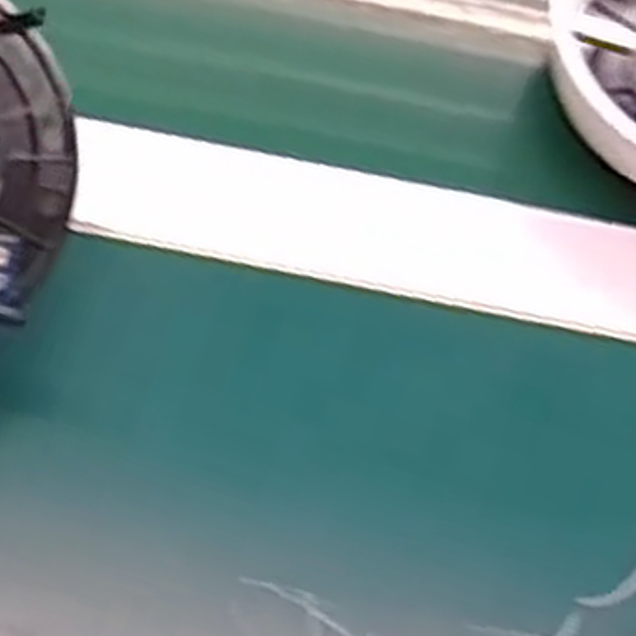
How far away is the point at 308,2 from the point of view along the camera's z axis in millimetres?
478

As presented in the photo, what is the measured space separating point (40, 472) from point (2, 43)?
0.120 metres

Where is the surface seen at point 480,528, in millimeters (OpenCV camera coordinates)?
(44, 58, 370)

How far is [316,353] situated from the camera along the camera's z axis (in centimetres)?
37.5

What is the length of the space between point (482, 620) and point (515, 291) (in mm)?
107

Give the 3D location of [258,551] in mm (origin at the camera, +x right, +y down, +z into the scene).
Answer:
(-17, 64, 368)

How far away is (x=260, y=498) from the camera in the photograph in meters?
0.370

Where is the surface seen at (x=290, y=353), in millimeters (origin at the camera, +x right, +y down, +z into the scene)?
(-8, 10, 375)

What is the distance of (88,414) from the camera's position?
37.7 centimetres

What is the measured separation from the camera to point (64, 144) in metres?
0.359

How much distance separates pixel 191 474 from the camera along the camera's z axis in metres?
0.373

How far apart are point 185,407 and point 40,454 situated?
0.043 metres

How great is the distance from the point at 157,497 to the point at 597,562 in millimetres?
124

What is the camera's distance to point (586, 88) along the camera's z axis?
42.5 centimetres

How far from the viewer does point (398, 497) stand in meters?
0.370

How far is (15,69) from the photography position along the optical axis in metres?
0.350

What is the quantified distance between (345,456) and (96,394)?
0.241 ft

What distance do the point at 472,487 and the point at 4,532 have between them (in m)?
0.131
